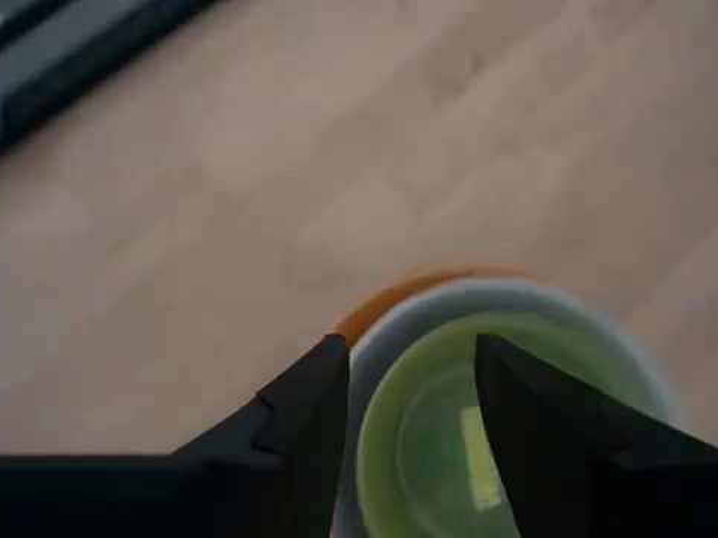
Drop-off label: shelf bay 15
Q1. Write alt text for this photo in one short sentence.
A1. Dark gripper fingers reach over nested round bowls on a light brown surface.

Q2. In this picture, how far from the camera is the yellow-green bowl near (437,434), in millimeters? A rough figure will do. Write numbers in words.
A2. Two hundred twenty-two millimetres

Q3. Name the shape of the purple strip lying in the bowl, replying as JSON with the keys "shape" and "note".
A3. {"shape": "rectangular", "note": "The strip is pale yellow, not purple."}

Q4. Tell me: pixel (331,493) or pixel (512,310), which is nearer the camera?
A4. Pixel (331,493)

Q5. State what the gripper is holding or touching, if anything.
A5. Nothing clearly held; its fingers straddle the bowls' rim

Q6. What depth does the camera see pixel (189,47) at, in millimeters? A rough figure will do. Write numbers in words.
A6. Three hundred thirty-two millimetres

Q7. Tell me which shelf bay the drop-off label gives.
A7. The label gives shelf bay 15.

